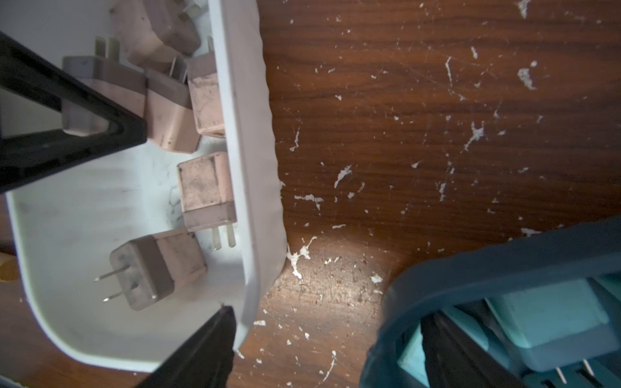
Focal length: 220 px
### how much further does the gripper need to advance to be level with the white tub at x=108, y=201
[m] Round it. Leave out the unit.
0.09

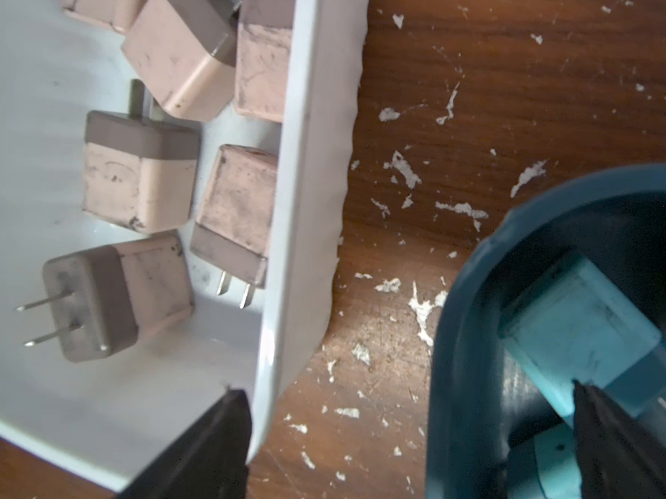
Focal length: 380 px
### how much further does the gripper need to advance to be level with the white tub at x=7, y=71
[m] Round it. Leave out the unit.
0.10

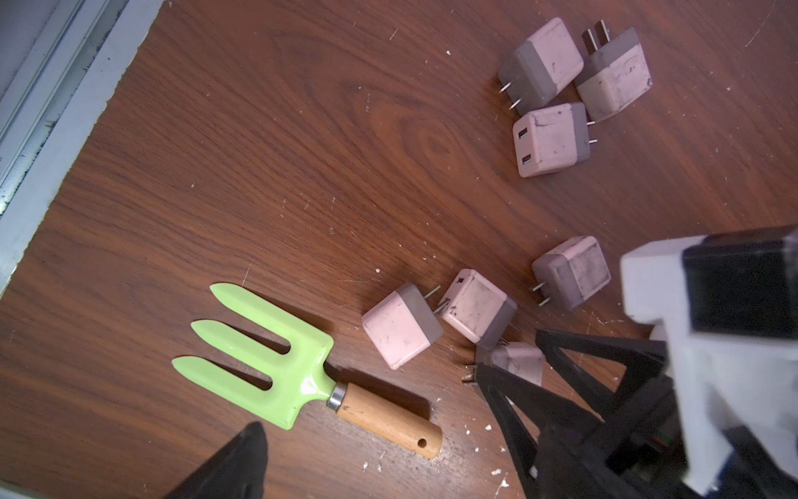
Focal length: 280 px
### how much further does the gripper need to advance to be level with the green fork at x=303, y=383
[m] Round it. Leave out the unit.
0.08

